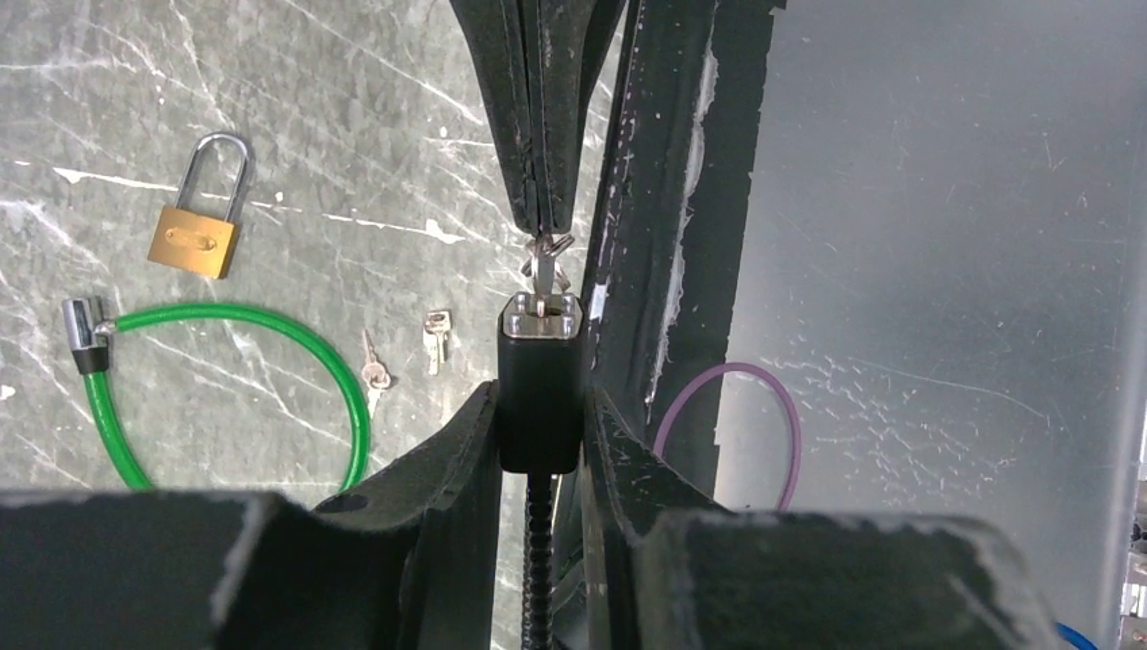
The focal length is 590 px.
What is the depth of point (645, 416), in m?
0.482
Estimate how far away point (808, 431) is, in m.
0.489
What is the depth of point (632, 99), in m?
0.492
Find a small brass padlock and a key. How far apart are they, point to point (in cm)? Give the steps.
Small brass padlock: pixel (192, 243), depth ≈ 45.2 cm
Key: pixel (436, 325), depth ≈ 47.5 cm
Difference across the image ≈ 19.7 cm
Depth difference = 47.5 - 45.2 = 2.3 cm
Distance = √(difference across the image² + depth difference²) = √(19.7² + 2.3²) = 19.8 cm
